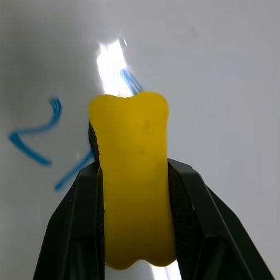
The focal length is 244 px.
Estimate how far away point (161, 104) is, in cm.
9.1
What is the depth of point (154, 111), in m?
0.091
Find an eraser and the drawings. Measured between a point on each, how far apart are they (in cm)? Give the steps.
Eraser: pixel (133, 185), depth ≈ 8.4 cm
Drawings: pixel (29, 149), depth ≈ 12.3 cm
Difference in the image plane ≈ 5.0 cm
Depth difference = 12.3 − 8.4 = 3.9 cm
Straight-line distance = √(difference in the image plane² + depth difference²) = √(5.0² + 3.9²) = 6.3 cm
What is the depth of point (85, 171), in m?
0.087
